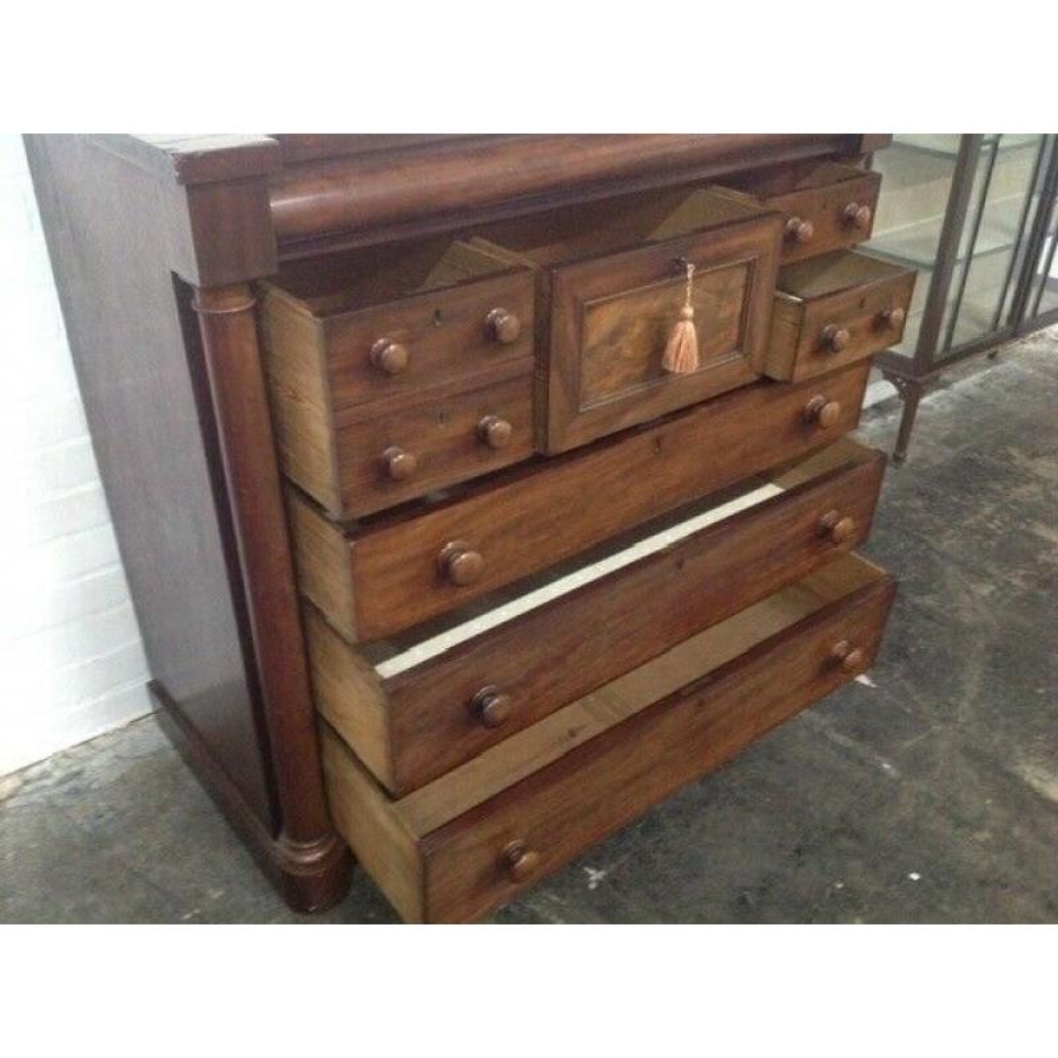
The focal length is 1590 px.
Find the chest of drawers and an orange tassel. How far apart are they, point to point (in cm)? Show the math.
Chest of drawers: at (478, 471), depth ~ 206.0 cm
Orange tassel: at (683, 336), depth ~ 212.0 cm
Gap across the image ~ 32.7 cm
Depth gap = 212.0 - 206.0 = 6.0 cm
Distance = sqrt(gap across the image**2 + depth gap**2) = sqrt(32.7**2 + 6.0**2) = 33.2 cm
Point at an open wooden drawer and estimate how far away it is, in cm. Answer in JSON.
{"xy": [554, 507], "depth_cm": 217.6}
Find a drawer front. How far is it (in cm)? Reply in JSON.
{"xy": [557, 636], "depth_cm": 222.7}
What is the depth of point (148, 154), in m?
1.81
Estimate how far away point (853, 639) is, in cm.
268.0
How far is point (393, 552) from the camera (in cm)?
201.8
